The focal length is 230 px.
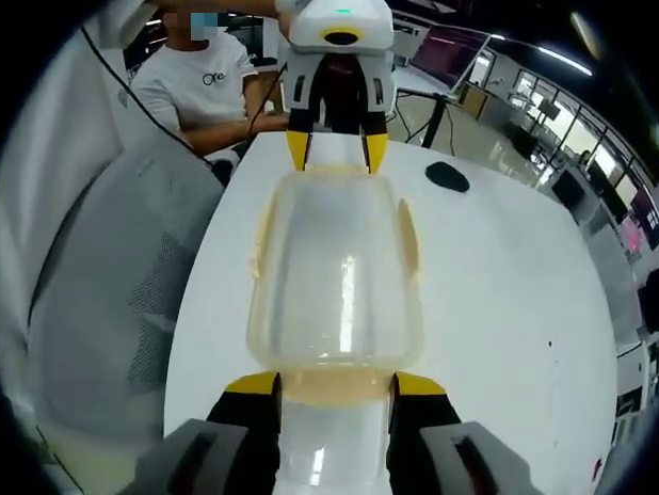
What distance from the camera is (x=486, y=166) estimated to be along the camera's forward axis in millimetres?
2097

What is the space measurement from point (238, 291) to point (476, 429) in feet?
0.89

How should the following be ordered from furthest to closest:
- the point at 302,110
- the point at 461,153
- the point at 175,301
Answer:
the point at 461,153, the point at 175,301, the point at 302,110

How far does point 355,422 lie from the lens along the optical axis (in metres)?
0.18

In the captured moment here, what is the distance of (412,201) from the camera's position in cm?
37.6

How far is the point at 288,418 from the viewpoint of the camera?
0.586ft

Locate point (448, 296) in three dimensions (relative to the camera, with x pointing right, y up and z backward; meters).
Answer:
(0.164, -0.065, -0.273)

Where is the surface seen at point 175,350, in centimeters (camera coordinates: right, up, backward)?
(-18.9, -12.1, -20.5)

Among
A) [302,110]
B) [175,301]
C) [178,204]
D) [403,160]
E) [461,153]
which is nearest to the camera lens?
[302,110]

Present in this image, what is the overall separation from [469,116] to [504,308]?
473.8 centimetres

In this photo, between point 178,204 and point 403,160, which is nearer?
point 178,204

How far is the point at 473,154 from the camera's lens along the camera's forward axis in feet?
7.30

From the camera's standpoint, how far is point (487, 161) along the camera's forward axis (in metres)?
2.20

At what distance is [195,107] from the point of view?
53.5cm

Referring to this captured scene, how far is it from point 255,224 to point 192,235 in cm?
10.6

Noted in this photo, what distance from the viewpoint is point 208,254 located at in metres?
0.29

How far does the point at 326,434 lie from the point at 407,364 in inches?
4.70

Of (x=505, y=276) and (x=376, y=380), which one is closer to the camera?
(x=376, y=380)

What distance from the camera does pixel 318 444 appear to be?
16.4cm

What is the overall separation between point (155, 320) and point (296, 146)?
277 mm

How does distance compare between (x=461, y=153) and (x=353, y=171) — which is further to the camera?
(x=461, y=153)

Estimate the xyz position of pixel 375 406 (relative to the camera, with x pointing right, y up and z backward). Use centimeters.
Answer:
(4.9, -16.8, -19.1)

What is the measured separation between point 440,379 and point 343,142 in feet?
1.61
